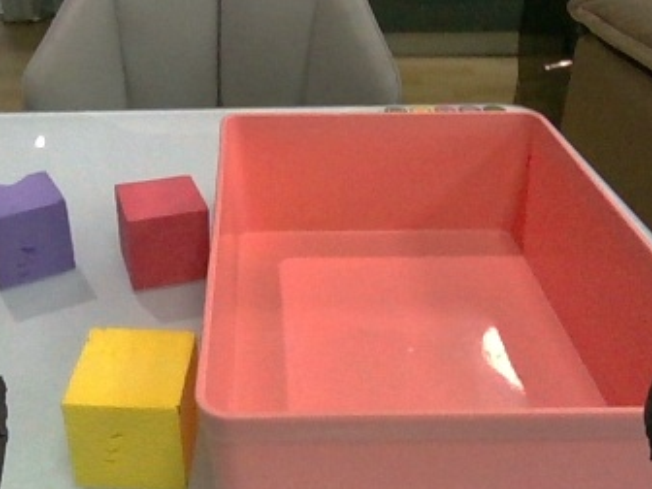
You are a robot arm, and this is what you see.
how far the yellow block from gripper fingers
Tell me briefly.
291 millimeters.
